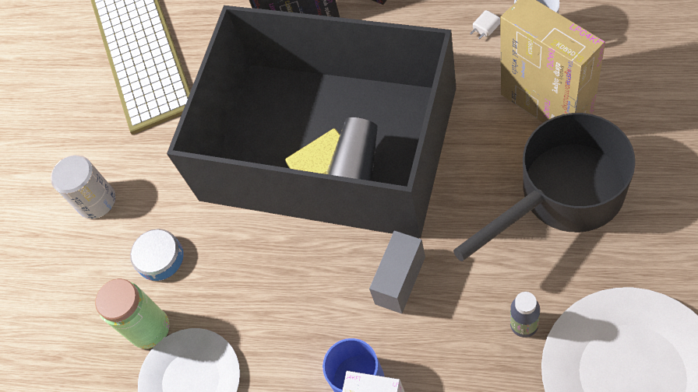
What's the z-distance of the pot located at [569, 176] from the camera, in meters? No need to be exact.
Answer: 1.5 meters
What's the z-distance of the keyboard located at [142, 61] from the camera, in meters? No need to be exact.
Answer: 1.7 meters
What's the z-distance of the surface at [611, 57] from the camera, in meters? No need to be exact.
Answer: 1.6 meters
